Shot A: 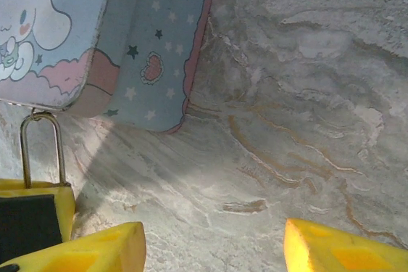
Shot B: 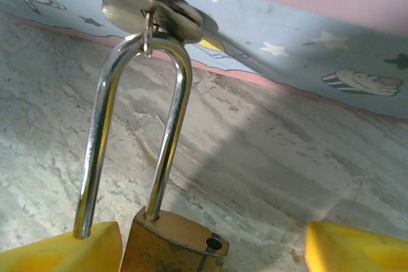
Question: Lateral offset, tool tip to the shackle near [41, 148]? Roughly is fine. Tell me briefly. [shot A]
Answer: 15 cm left to line up with the shackle near [41, 148].

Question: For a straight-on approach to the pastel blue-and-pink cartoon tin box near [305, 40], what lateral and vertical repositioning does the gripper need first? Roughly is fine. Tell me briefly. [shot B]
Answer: Approximately 2 cm right and 6 cm up.

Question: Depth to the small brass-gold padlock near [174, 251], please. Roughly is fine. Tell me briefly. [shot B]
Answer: I'd estimate 8 cm.

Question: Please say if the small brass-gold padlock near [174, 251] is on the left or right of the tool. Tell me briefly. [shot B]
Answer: I'd say left.

